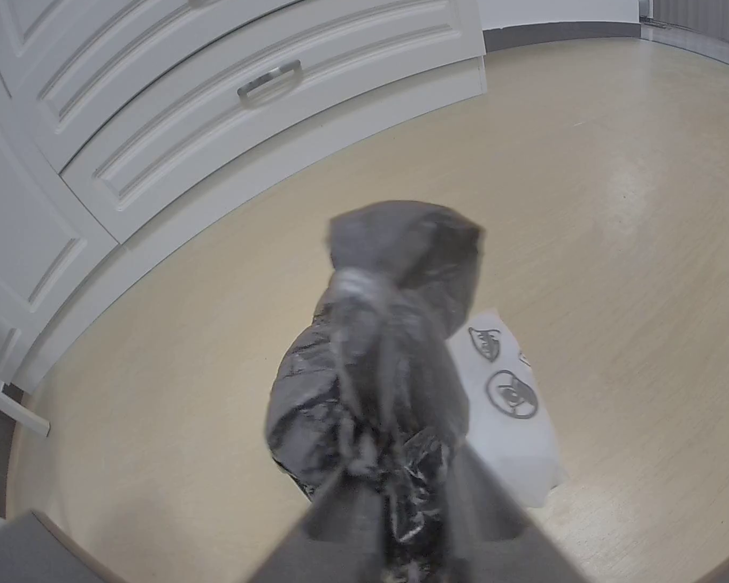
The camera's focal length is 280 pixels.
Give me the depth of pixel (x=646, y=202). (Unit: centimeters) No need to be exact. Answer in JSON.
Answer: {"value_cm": 17}
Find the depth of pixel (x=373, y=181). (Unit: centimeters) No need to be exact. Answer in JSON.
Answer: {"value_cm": 37}
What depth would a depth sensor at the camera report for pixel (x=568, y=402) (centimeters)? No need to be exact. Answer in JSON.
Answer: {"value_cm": 12}
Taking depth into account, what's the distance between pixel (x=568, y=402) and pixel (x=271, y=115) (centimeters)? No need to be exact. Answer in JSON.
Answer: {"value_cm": 53}
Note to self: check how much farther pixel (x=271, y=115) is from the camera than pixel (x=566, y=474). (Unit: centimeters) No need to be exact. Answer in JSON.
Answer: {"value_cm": 31}
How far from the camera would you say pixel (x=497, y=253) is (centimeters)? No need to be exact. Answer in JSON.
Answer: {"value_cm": 21}
